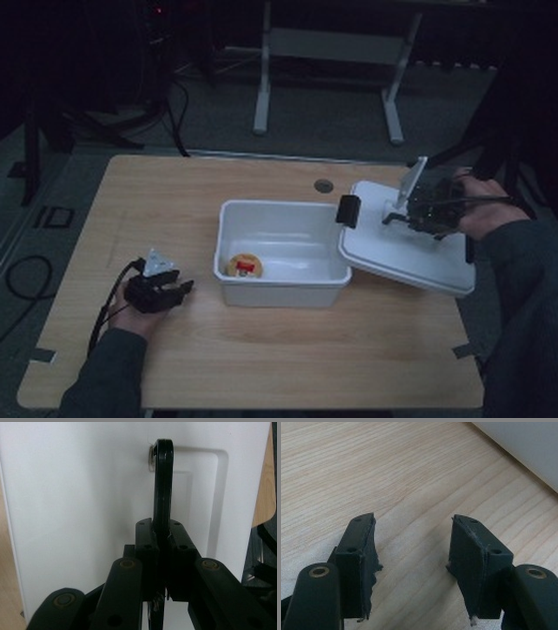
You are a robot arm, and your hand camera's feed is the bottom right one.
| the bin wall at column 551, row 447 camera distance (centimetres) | 12.7 |
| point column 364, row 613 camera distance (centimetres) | 7.4 |
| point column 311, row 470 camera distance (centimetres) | 12.9 |
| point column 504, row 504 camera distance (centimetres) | 13.4 |
